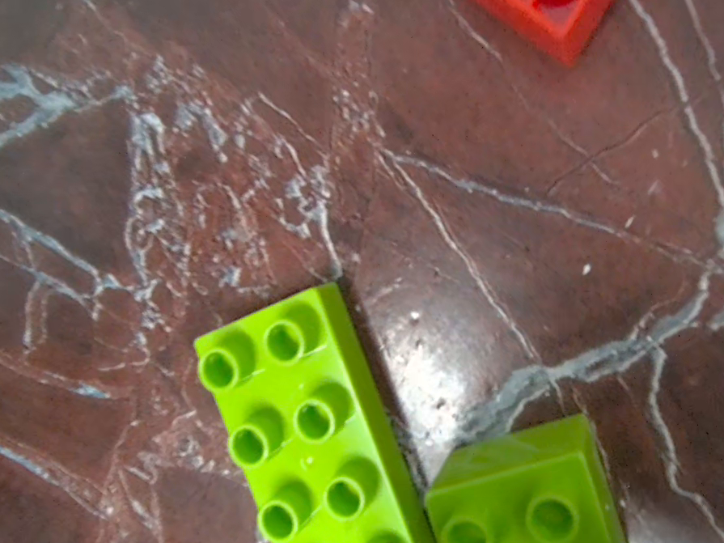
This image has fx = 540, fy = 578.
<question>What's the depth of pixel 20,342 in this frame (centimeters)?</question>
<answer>16.6 cm</answer>
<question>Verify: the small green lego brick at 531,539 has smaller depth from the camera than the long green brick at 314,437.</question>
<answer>Yes</answer>
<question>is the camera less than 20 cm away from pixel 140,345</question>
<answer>Yes</answer>
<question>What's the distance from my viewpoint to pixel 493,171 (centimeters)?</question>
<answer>11.0 cm</answer>
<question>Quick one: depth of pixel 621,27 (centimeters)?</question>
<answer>9.7 cm</answer>
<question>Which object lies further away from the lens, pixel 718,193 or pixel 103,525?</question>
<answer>Pixel 103,525</answer>
